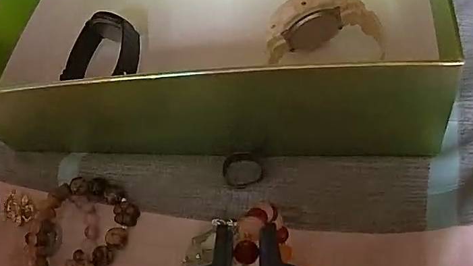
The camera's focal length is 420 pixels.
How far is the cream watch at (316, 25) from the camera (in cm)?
21.8
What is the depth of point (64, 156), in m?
0.247
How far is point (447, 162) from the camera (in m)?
0.185
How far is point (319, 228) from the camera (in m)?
0.187
